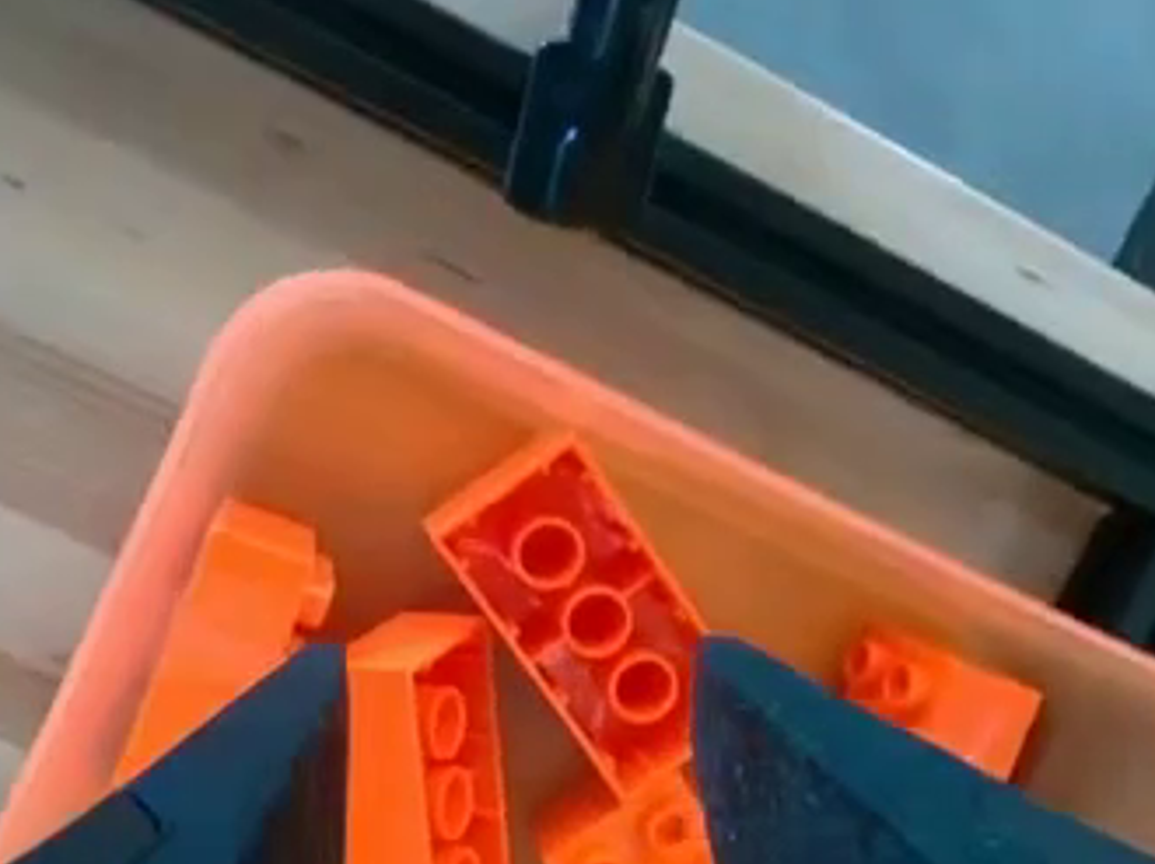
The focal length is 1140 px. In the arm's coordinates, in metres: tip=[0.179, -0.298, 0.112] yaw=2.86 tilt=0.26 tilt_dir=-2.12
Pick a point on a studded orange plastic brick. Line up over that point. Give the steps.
Studded orange plastic brick: pixel (537, 540)
Spot straight below the gripper: (448, 533)
Offset right in the image ≈ 0.016 m
Offset up in the image ≈ -0.003 m
Image right, in the arm's axes = (cos(yaw), sin(yaw)) = (cos(2.86), sin(2.86)) = (-0.961, 0.278)
Image up, in the arm's axes = (-sin(yaw), cos(yaw)) = (-0.278, -0.961)
Move = offset right * image right + offset up * image up = 0.016 * (-0.961, 0.278) + (-0.003) * (-0.278, -0.961) = (-0.015, 0.007) m
Target = tip + move = (0.179, -0.298) + (-0.015, 0.007) = (0.164, -0.291) m
Distance to move = sqrt((-0.015)^2 + 0.007^2) = 0.017 m
Lined up to begin with (within 0.02 m)? 0.017 < 0.02, so yes
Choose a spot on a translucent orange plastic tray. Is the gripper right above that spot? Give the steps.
Translucent orange plastic tray: pixel (369, 400)
Spot straight below the gripper: (448, 533)
Offset right in the image ≈ -0.014 m
Offset up in the image ≈ 0.023 m
Image right, in the arm's axes = (cos(yaw), sin(yaw)) = (cos(2.86), sin(2.86)) = (-0.961, 0.278)
Image up, in the arm's axes = (-sin(yaw), cos(yaw)) = (-0.278, -0.961)
Move = offset right * image right + offset up * image up = -0.014 * (-0.961, 0.278) + 0.023 * (-0.278, -0.961) = (0.007, -0.026) m
Target = tip + move = (0.179, -0.298) + (0.007, -0.026) = (0.186, -0.324) m
Distance to move = sqrt(0.007^2 + (-0.026)^2) = 0.027 m
Lined up (within 0.02 m)? 0.027 >= 0.02, so no
